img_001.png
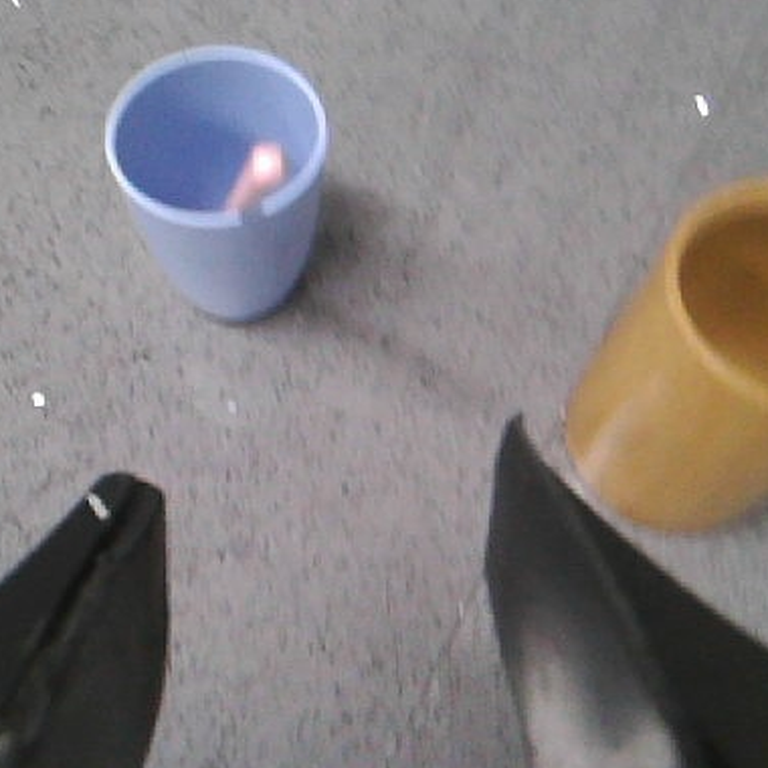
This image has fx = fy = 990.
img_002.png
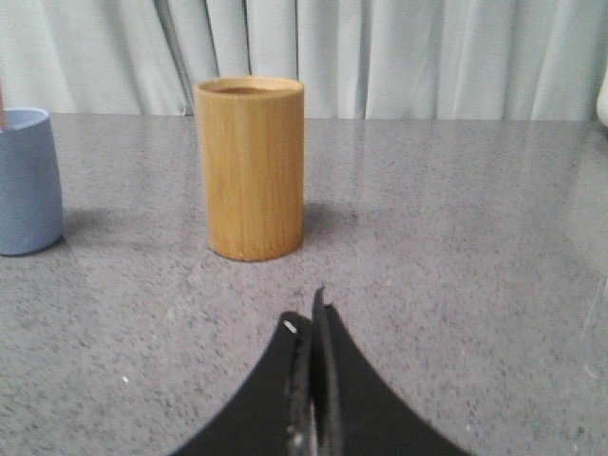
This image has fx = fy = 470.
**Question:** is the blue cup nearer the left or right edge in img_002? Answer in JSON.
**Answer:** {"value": "left"}

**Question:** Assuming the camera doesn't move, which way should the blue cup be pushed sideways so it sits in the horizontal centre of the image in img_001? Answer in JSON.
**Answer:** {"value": "right"}

